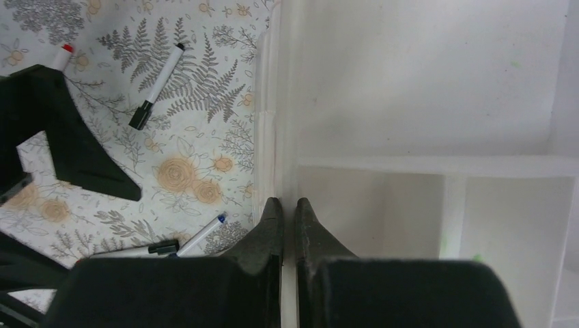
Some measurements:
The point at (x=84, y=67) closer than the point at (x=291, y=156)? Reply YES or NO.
NO
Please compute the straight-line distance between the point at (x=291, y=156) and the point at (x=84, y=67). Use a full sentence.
As the crow flies, the point at (x=291, y=156) to the point at (x=84, y=67) is 0.300 metres.
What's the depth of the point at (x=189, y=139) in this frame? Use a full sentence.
The point at (x=189, y=139) appears at a camera distance of 0.342 metres.
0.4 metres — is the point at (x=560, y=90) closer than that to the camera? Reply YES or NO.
YES
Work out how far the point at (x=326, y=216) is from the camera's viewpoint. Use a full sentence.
From the viewpoint of this photo, the point at (x=326, y=216) is 0.223 metres away.
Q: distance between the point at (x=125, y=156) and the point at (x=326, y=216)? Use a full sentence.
In the real scene, the point at (x=125, y=156) and the point at (x=326, y=216) are separated by 0.248 metres, point to point.
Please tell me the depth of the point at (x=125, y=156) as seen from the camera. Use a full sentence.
The range from the camera to the point at (x=125, y=156) is 0.335 metres.
